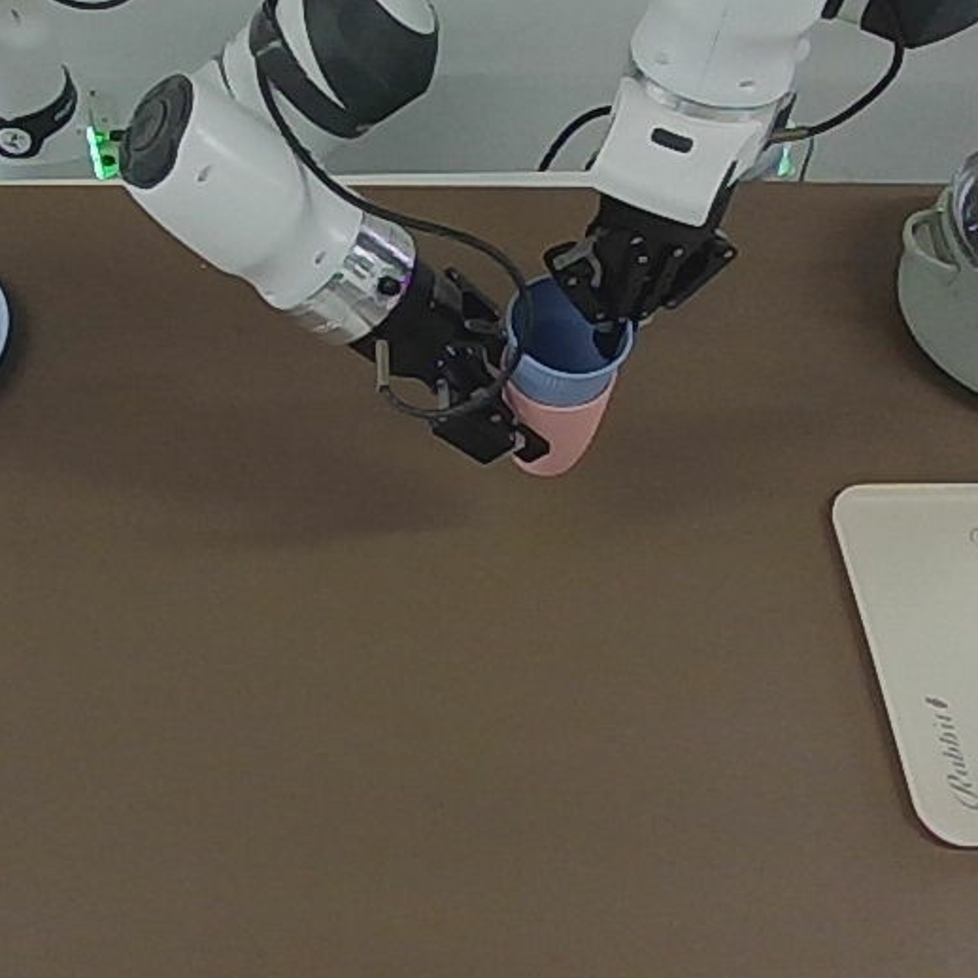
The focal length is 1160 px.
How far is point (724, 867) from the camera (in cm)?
84.4
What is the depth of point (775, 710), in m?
0.913
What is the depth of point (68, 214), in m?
1.212
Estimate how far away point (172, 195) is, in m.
0.643
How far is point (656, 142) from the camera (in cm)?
59.8
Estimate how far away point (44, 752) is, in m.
0.882
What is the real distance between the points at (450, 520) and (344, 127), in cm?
41.4
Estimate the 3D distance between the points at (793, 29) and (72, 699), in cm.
69.6
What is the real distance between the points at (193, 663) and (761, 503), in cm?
50.9
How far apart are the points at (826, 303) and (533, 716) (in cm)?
53.3
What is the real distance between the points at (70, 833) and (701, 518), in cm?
57.6
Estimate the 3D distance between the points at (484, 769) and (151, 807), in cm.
25.0
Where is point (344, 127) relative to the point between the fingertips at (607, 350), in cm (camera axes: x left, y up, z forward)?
17.7, 13.1, -9.1
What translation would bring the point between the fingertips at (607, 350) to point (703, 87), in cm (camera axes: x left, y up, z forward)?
-1.0, 12.3, -20.7
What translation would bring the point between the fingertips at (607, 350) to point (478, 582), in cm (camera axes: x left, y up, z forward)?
7.5, -18.6, 17.5
